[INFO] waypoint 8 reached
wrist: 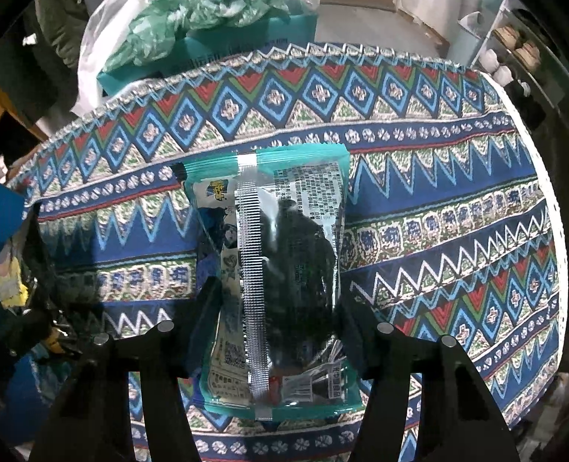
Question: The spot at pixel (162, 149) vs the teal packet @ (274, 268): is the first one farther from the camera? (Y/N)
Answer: Y.

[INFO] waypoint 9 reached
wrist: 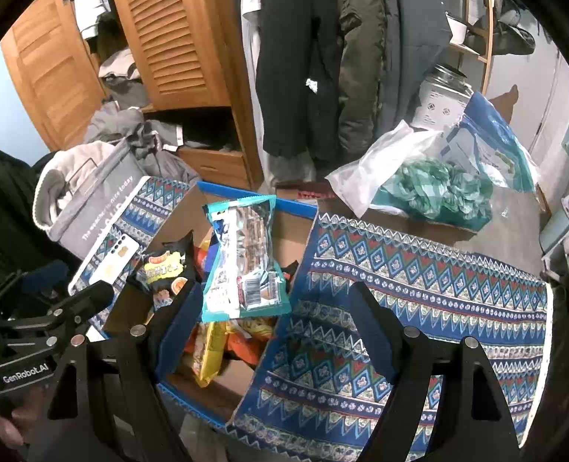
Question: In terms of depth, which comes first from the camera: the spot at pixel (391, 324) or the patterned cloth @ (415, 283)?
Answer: The spot at pixel (391, 324) is closest.

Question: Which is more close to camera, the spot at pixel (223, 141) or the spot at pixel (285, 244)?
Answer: the spot at pixel (285, 244)

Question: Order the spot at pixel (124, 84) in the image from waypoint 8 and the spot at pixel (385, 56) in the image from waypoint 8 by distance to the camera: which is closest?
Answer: The spot at pixel (385, 56) in the image from waypoint 8 is closer to the camera.

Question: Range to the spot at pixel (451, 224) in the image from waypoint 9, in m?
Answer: That's 0.470 metres.

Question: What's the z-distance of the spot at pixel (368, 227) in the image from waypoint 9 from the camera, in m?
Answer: Maybe 0.403 metres.

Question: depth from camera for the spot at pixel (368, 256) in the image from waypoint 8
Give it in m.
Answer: Maybe 0.142 metres.

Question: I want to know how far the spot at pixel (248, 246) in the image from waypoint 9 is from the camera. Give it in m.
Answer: Its depth is about 0.244 metres.

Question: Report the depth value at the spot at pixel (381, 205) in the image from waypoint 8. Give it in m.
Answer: The spot at pixel (381, 205) in the image from waypoint 8 sits about 0.149 metres away.

